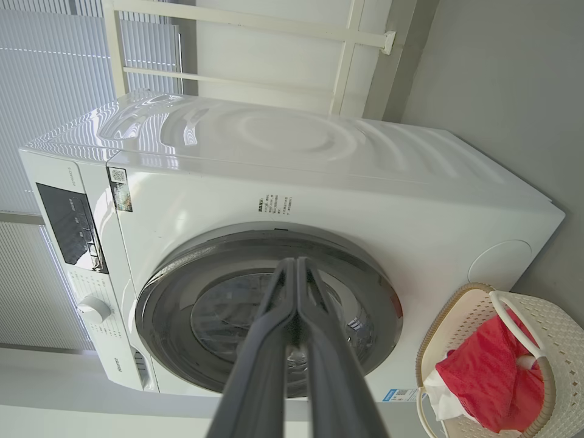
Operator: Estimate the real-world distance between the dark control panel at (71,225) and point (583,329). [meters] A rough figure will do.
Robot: I get 0.79m.
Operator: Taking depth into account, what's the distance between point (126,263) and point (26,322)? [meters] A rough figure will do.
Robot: Close to 2.11m.
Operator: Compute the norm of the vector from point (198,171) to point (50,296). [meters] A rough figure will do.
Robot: My estimate is 1.97m.
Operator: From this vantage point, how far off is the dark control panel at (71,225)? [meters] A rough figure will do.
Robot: Roughly 0.44m from the viewpoint.
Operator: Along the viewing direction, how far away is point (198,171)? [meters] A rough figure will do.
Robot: Somewhere near 0.41m.
